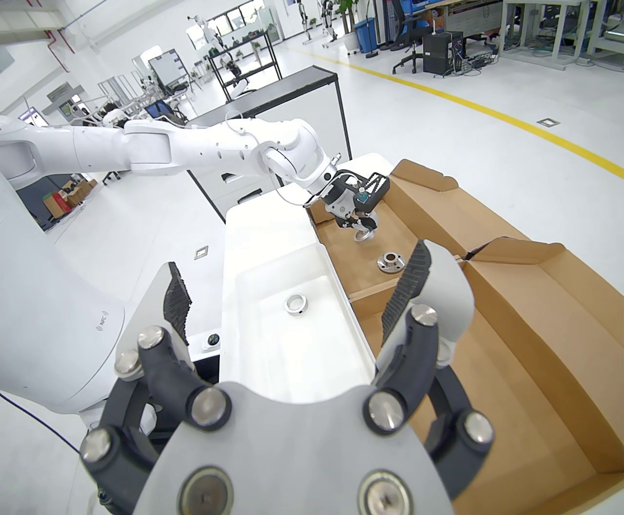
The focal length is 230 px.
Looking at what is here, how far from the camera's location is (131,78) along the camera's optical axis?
5.28m

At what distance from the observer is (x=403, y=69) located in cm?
339.8

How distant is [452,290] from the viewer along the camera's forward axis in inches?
3.08

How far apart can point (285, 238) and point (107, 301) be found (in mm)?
419

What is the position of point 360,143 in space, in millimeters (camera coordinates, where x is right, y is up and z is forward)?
(611, 1073, 2380)

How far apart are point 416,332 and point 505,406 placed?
15.11 inches

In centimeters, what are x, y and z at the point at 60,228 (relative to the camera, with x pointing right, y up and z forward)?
(-367.6, 29.2, 348.6)

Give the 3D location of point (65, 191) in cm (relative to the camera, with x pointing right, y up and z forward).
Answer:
(-378.6, 90.7, 366.1)

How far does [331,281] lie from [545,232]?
140.4 centimetres

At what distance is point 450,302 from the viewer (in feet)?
0.25

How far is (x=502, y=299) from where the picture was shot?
1.101 ft

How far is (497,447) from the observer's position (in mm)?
269

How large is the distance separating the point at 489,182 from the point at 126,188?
15.485ft

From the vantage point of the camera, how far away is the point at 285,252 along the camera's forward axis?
2.080 ft

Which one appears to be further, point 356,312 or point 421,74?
point 421,74

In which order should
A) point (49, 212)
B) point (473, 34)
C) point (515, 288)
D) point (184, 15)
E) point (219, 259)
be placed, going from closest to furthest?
point (515, 288), point (219, 259), point (473, 34), point (49, 212), point (184, 15)

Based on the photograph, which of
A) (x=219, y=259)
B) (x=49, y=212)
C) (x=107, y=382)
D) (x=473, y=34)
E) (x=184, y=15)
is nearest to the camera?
(x=107, y=382)

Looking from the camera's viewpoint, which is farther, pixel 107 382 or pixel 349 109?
pixel 349 109

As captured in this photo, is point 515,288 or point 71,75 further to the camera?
point 71,75

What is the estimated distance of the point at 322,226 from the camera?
654mm

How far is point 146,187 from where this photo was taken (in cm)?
353.4

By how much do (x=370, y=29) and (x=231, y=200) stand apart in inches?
198.29

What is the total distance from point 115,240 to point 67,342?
2836mm
